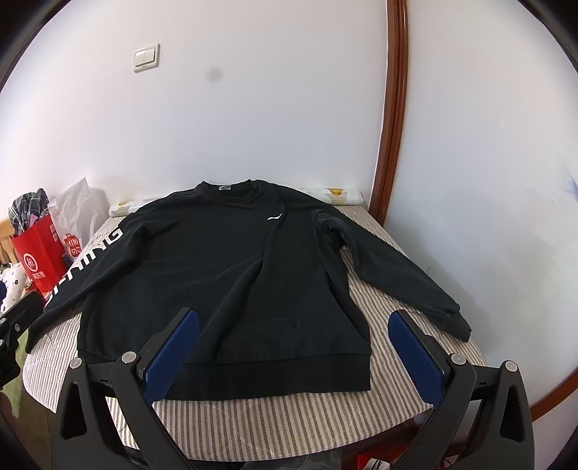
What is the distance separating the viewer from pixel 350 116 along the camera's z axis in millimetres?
654

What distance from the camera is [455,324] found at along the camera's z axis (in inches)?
12.49

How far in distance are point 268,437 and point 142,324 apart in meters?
0.264

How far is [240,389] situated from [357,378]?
0.154 m

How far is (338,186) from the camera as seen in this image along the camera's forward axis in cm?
79.5

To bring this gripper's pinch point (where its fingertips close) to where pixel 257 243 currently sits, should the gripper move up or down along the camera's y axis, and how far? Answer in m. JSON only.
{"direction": "up", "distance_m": 0.043}

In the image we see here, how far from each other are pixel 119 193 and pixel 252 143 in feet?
1.728

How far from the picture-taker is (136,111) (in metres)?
0.490

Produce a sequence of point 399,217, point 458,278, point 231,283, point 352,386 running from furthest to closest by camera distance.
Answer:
point 399,217 → point 458,278 → point 231,283 → point 352,386

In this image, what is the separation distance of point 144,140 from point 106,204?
0.293m

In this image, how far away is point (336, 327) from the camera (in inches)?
12.44

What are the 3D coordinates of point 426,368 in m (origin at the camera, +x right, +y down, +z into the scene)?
(0.053, 0.048, 0.067)

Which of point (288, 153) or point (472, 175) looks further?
point (288, 153)

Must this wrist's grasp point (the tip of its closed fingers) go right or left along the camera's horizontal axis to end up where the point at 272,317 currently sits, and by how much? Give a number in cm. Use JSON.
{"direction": "left", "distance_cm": 3.3}

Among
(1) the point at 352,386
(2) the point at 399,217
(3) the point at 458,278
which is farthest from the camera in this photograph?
(2) the point at 399,217

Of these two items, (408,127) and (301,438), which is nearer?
(301,438)

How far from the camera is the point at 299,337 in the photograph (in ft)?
0.997

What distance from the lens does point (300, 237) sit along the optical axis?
1.731 feet

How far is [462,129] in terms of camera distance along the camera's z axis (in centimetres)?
38.0

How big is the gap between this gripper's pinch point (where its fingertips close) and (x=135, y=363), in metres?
0.093

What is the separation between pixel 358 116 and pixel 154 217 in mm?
734

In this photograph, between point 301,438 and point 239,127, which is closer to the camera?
point 301,438

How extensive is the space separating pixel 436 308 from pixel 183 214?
668 millimetres

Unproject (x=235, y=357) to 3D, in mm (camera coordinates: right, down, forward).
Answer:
(-77, 148, 266)

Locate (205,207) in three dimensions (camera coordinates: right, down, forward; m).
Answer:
(-0.264, -0.117, 0.625)

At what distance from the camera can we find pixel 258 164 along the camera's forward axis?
0.696 metres

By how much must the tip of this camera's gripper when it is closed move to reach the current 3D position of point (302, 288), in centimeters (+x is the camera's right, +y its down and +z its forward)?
(1.5, 3.8, 26.2)
